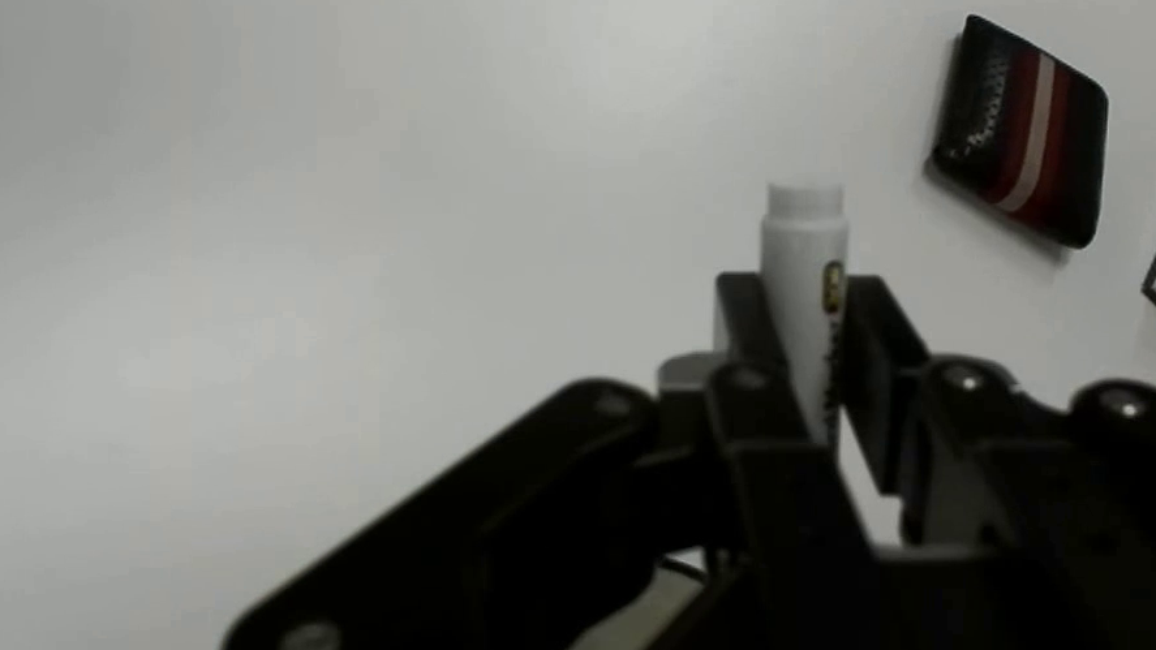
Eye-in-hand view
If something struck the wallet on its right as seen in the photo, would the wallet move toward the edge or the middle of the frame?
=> the middle
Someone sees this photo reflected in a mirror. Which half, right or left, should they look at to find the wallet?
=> left
